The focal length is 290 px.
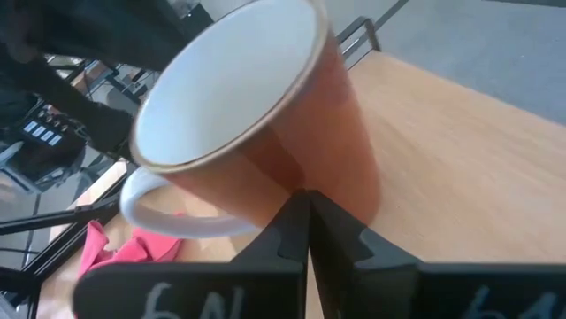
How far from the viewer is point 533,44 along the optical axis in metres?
1.277

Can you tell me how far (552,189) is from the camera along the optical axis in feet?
0.467

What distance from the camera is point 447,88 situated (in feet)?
0.686

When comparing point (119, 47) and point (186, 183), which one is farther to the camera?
point (119, 47)

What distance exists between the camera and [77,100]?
1.510 ft

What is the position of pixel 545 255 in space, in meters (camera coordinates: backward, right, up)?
(-0.129, 0.119, -0.043)

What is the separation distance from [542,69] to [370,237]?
1593mm

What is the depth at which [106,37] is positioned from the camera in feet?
0.486

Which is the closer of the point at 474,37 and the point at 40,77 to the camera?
the point at 40,77

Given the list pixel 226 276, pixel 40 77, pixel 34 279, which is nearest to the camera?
pixel 226 276

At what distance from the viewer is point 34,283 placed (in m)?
0.611

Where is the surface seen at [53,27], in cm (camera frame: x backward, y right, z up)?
(-13.6, -10.9, 6.4)

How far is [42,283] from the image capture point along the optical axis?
61.9 centimetres

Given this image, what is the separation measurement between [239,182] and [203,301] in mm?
66

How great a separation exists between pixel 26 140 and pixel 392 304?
2445 millimetres

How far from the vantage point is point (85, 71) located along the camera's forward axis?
64.88 inches

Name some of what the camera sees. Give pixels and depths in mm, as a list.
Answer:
- mug [301, 141]: 99 mm

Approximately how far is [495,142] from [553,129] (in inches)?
1.05
